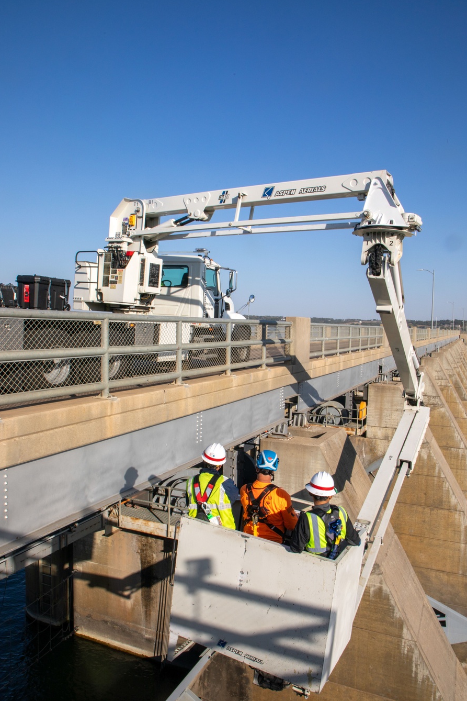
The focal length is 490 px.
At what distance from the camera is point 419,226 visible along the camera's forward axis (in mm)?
7263

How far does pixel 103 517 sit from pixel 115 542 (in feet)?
17.6

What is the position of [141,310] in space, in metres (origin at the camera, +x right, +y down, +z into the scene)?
(-1.76, -0.77, 9.46)

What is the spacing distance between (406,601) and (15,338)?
7289mm

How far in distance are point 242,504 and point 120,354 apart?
1914 millimetres

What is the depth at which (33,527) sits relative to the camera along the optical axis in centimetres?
387

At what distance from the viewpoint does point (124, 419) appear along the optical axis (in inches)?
190

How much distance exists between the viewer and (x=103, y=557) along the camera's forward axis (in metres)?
12.2

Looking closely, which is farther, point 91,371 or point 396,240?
point 396,240

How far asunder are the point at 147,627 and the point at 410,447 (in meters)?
7.86

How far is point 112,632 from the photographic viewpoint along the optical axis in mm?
12277

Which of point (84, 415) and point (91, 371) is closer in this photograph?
point (84, 415)

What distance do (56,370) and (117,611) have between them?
357 inches

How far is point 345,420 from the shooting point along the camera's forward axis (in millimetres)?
15799

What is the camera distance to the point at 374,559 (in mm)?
6367

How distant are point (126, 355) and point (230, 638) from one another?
2943mm

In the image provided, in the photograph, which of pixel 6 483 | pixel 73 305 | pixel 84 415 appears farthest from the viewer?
pixel 73 305

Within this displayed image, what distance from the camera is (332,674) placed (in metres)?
7.64

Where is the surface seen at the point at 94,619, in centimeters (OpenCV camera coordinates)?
(-353, 684, 1251)

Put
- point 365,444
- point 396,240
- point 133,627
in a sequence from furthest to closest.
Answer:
point 365,444, point 133,627, point 396,240

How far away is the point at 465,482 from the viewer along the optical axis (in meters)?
19.2

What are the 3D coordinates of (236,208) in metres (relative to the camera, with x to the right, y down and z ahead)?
(0.06, -2.79, 9.64)

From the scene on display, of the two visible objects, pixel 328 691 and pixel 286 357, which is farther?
pixel 286 357
